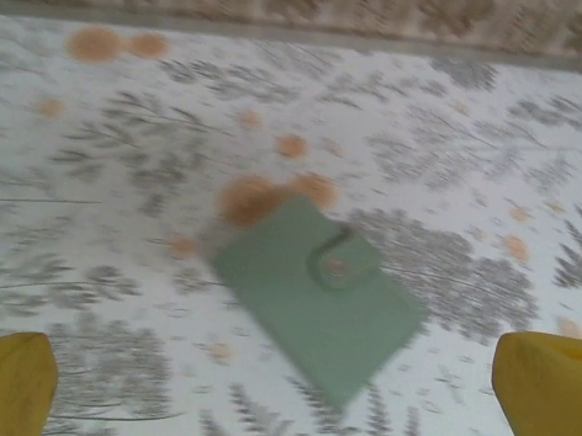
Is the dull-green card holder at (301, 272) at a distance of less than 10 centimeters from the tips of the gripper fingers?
No

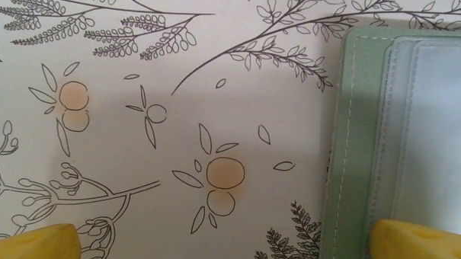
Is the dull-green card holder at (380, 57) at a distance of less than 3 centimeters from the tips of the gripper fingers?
No

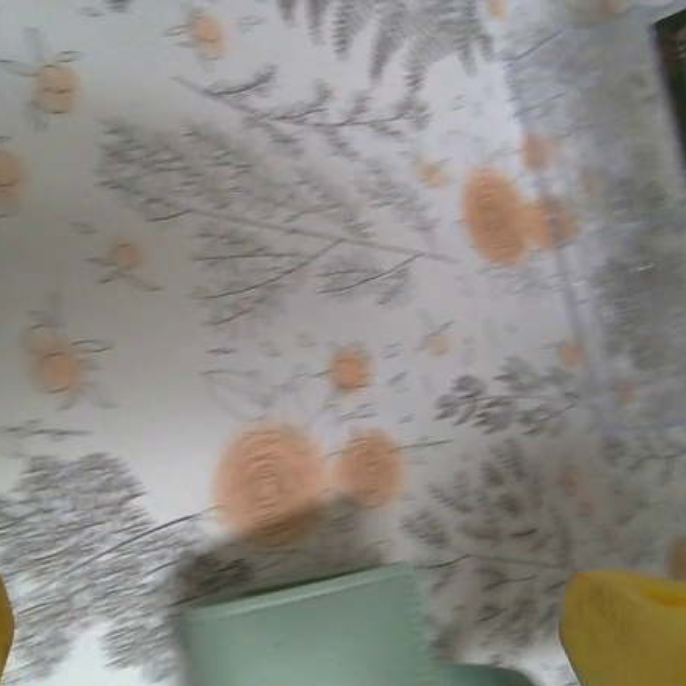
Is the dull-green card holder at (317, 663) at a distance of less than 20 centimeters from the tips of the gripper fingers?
Yes

